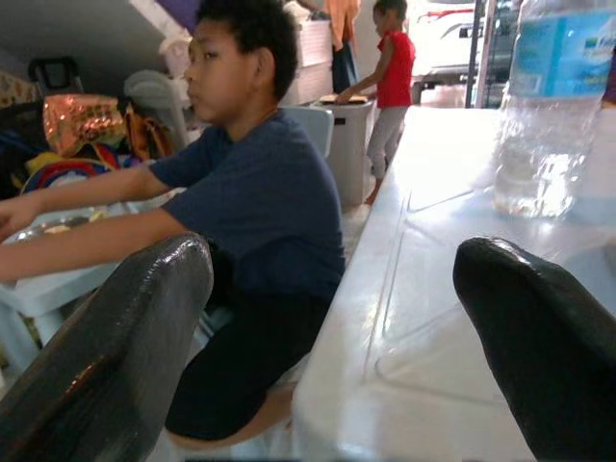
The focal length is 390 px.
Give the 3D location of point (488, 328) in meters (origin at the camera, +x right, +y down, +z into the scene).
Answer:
(0.040, 0.022, 0.087)

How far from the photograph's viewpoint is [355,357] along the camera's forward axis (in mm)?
190

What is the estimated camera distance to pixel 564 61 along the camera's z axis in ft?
0.89

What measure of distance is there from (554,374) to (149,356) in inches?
2.71

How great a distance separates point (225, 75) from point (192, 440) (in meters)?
0.62

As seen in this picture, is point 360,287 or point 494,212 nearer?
point 360,287

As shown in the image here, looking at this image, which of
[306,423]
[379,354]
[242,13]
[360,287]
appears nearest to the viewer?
[306,423]

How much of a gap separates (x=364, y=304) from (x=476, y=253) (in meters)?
0.14

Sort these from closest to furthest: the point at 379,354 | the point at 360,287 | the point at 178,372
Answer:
the point at 178,372 < the point at 379,354 < the point at 360,287

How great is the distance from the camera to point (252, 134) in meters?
0.67

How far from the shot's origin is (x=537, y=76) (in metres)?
0.28

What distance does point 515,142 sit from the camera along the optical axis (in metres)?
0.31

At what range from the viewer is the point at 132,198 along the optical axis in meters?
0.82

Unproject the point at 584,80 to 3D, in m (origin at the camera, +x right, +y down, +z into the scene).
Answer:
(0.191, -0.104, 0.271)

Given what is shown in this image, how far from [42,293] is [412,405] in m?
0.86

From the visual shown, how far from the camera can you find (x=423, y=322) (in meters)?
0.21

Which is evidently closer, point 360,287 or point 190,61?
point 360,287

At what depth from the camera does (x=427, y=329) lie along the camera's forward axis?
20.5 cm

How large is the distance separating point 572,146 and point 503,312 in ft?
0.90

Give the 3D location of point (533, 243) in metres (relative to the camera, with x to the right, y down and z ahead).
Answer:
(0.162, 0.009, 0.284)

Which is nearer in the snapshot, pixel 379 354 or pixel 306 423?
pixel 306 423

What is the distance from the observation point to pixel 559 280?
0.07 metres

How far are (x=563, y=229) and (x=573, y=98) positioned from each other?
0.316ft
